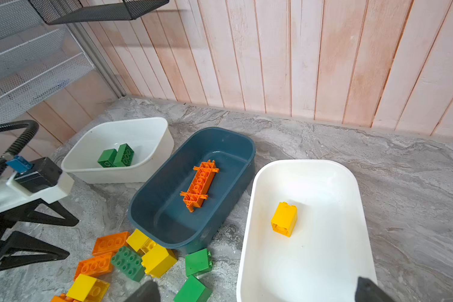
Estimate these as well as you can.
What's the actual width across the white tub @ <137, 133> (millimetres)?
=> 254 mm.
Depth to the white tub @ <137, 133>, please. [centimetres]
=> 55.8 cm.
